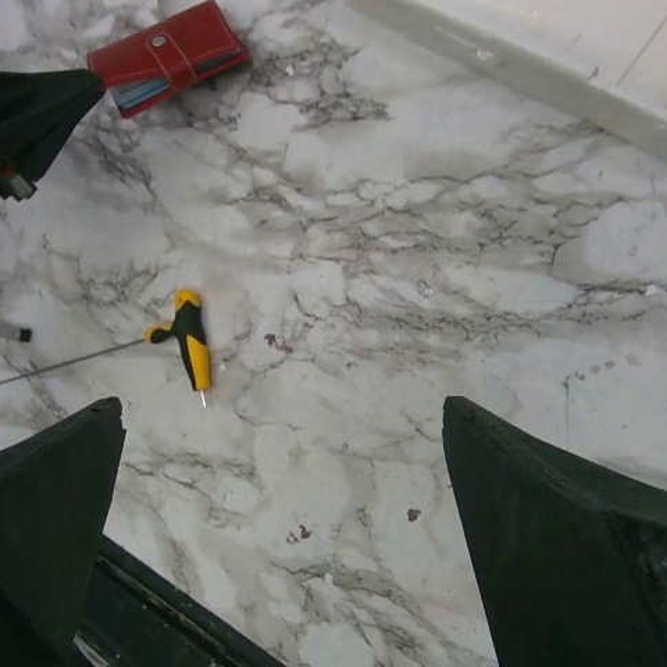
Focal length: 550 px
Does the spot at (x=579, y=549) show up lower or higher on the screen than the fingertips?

lower

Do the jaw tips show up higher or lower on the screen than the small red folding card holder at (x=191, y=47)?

lower

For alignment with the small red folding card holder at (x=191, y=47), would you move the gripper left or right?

left

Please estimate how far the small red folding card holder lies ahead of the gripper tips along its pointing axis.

approximately 32.4 centimetres

